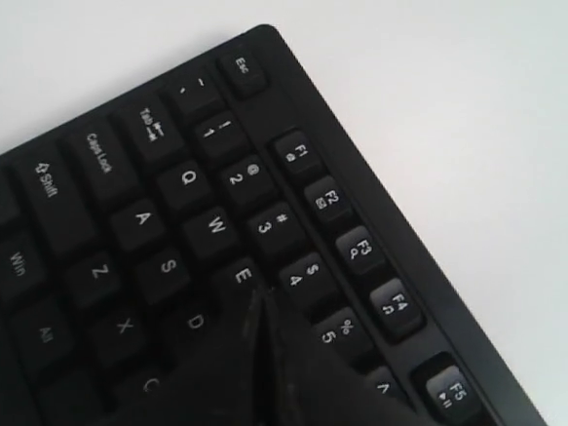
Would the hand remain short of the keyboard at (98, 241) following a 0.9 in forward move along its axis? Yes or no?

yes

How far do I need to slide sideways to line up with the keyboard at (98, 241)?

Maybe 51 mm to the left.

